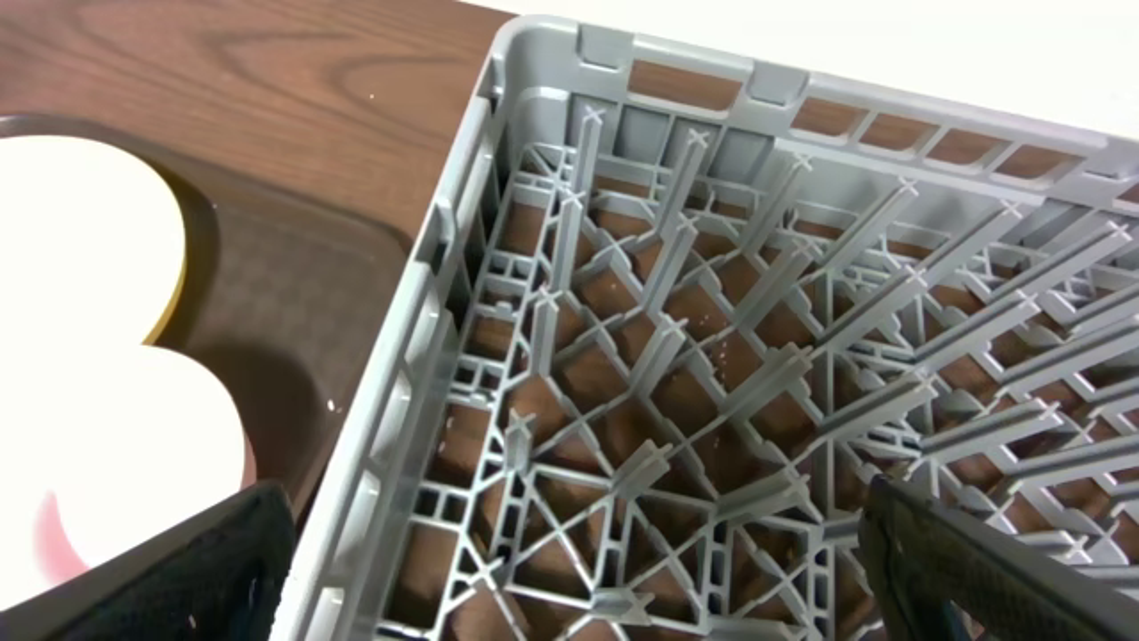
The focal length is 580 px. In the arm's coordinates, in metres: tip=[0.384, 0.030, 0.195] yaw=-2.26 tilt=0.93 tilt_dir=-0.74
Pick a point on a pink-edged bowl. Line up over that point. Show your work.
Pink-edged bowl: pixel (123, 453)
Spot straight below the gripper: (533, 594)
Offset right in the picture ≈ -0.198 m
Offset up in the picture ≈ 0.057 m
Picture right, in the arm's axes = (cos(yaw), sin(yaw)) = (cos(-2.26), sin(-2.26)) = (-0.636, -0.772)
Picture up, in the arm's axes = (-sin(yaw), cos(yaw)) = (0.772, -0.636)
Move = offset right * picture right + offset up * picture up = -0.198 * (-0.636, -0.772) + 0.057 * (0.772, -0.636) = (0.170, 0.117) m
New position = tip + move = (0.384, 0.030) + (0.170, 0.117) = (0.554, 0.147) m
Distance to move = sqrt(0.170^2 + 0.117^2) = 0.206 m
Lined up to begin with (within 0.02 m)? 0.206 >= 0.02, so no
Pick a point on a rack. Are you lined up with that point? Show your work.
Rack: pixel (714, 357)
Spot straight below the gripper: (533, 594)
Offset right in the picture ≈ 0.098 m
Offset up in the picture ≈ 0.122 m
Picture right, in the arm's axes = (cos(yaw), sin(yaw)) = (cos(-2.26), sin(-2.26)) = (-0.636, -0.772)
Picture up, in the arm's axes = (-sin(yaw), cos(yaw)) = (0.772, -0.636)
Move = offset right * picture right + offset up * picture up = 0.098 * (-0.636, -0.772) + 0.122 * (0.772, -0.636) = (0.032, -0.153) m
New position = tip + move = (0.384, 0.030) + (0.032, -0.153) = (0.416, -0.123) m
Distance to move = sqrt(0.032^2 + (-0.153)^2) = 0.156 m
Lined up (within 0.02 m)? 0.156 >= 0.02, so no
